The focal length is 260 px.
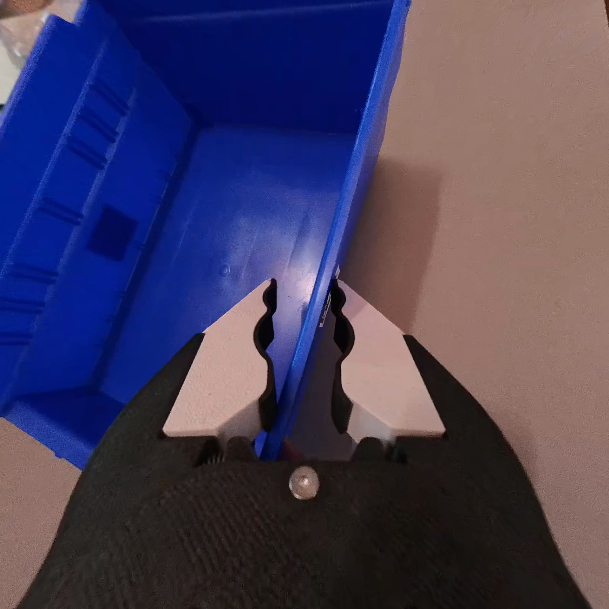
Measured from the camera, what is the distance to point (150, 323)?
0.684ft

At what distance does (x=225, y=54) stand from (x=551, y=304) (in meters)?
0.281

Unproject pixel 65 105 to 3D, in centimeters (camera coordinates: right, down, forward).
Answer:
(-14.8, -12.4, 15.9)

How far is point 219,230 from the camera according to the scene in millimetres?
209

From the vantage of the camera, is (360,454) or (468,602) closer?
(468,602)

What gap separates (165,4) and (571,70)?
298 mm

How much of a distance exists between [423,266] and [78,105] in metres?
0.258

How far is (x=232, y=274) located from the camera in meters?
0.202

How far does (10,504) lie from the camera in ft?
0.725

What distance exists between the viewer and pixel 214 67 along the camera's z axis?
184 mm

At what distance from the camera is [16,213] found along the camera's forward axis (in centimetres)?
14.9

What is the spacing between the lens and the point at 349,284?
0.201 m

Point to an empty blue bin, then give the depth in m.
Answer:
[230, 197], 0.212 m

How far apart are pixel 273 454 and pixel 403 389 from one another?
58mm

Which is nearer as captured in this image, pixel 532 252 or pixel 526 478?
pixel 526 478

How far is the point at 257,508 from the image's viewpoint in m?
0.046

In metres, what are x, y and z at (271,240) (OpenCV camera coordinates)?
(-0.026, -0.050, 0.199)

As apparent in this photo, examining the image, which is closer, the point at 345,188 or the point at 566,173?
the point at 345,188
